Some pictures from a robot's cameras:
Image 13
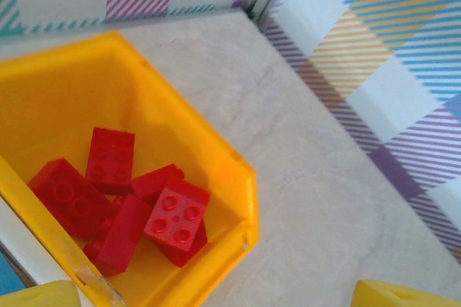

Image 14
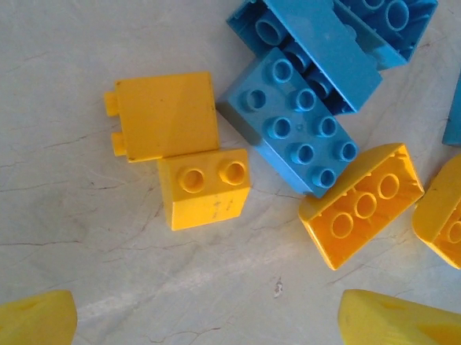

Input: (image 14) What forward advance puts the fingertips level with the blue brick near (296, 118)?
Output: Roughly 6.5 centimeters.
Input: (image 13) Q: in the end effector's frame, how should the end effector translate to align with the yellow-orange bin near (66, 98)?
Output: 9.6 centimeters left and 3.8 centimeters up.
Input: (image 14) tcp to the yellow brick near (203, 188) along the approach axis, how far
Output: Around 3.6 centimeters forward.
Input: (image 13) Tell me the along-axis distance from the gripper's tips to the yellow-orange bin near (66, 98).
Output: About 13.0 centimeters.
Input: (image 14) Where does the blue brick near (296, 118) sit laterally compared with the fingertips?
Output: Best guess: 3.9 centimeters right.
